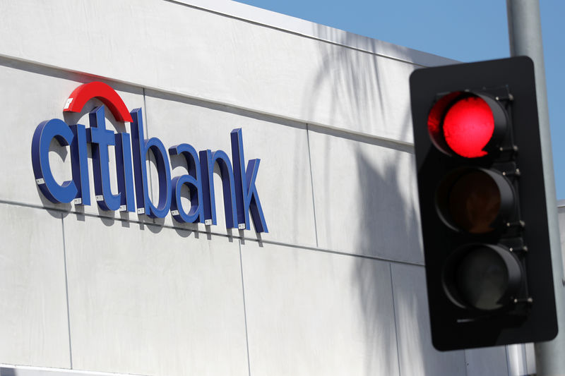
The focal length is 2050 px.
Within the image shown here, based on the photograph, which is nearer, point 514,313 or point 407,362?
point 514,313

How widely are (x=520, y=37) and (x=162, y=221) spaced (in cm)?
1493

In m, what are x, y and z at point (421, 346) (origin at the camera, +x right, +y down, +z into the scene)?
(2.13, 2.43, 31.52)

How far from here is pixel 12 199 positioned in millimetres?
21216

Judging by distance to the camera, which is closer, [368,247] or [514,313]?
[514,313]

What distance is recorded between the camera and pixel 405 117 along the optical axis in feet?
107

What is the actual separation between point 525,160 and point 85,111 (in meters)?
15.2

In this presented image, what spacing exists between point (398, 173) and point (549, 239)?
23.9 metres

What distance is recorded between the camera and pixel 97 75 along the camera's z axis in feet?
77.6

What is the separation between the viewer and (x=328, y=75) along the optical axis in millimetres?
30232

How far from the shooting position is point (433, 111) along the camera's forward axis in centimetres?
859

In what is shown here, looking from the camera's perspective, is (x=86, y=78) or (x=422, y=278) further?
(x=422, y=278)

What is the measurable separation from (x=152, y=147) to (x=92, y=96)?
1.40m

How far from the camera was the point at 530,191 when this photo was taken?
8455mm

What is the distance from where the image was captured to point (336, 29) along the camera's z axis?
30.9 meters

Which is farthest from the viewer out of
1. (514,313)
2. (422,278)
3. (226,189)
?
(422,278)

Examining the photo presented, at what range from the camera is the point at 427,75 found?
8.81 m

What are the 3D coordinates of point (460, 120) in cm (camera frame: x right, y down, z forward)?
(73, -28, 843)

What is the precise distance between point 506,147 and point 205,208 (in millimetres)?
17309

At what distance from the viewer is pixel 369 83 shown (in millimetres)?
31577

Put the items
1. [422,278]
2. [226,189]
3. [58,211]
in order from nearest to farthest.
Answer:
[58,211] → [226,189] → [422,278]

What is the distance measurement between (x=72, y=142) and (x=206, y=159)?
3.53 meters

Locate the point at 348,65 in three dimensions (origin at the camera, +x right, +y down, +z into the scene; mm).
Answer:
(996, -1854, 30949)
